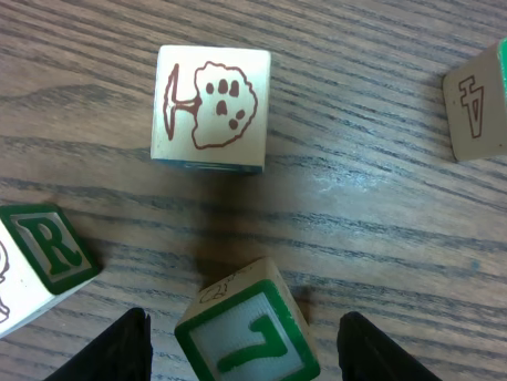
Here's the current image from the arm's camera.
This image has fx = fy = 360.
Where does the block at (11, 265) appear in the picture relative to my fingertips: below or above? above
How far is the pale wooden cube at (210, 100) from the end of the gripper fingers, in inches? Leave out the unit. 2.4
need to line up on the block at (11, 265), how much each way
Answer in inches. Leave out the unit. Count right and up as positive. -2.5, +0.6
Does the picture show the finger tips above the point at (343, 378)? yes
